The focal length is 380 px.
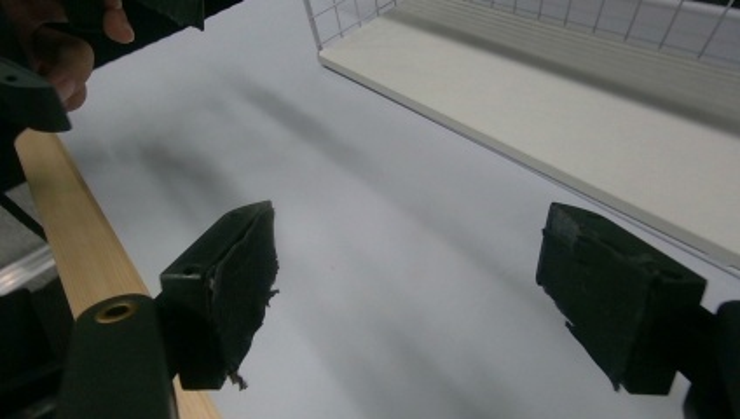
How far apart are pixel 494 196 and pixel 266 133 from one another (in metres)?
0.19

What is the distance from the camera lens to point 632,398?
16.2cm

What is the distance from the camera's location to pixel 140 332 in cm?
5.8

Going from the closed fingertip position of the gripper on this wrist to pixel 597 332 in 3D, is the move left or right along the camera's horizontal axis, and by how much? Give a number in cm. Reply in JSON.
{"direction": "right", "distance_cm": 3.8}

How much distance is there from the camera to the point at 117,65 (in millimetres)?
447

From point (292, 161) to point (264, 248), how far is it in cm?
21.2

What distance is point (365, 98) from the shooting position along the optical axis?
0.33m

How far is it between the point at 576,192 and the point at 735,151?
0.286ft

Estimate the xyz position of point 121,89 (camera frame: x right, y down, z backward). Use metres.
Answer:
(-0.269, -0.129, -0.408)

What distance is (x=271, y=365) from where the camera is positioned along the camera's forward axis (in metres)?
0.20

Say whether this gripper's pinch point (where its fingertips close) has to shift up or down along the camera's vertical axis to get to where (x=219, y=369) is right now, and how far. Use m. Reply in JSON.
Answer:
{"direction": "down", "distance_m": 0.023}

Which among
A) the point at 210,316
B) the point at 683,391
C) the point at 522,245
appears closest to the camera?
the point at 210,316

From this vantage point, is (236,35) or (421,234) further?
(236,35)

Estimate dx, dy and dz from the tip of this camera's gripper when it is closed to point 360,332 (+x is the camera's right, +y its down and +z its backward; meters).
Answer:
(-0.014, 0.059, -0.087)

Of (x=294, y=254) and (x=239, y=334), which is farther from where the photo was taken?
(x=294, y=254)

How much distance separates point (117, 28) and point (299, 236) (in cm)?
16.6

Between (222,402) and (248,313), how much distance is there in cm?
14.3

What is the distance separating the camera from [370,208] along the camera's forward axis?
25.1 cm

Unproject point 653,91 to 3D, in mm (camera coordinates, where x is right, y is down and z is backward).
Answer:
(194, -80, -257)

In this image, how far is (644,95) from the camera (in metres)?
0.26

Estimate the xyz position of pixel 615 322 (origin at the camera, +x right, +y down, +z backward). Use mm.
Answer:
(48, 22, -73)

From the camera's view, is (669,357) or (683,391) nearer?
(669,357)

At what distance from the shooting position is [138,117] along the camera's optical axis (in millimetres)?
368

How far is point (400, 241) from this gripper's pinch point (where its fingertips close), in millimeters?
120

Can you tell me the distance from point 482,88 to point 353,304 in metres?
0.19

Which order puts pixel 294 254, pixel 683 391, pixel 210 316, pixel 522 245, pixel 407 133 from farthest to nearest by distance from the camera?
1. pixel 407 133
2. pixel 294 254
3. pixel 522 245
4. pixel 683 391
5. pixel 210 316

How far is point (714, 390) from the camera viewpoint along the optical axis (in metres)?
0.06
